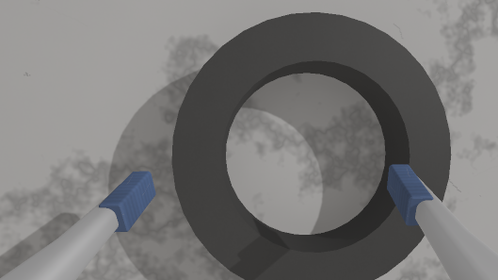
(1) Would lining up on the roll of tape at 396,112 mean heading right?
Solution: Yes.
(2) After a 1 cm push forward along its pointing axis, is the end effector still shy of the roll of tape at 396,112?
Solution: Yes.
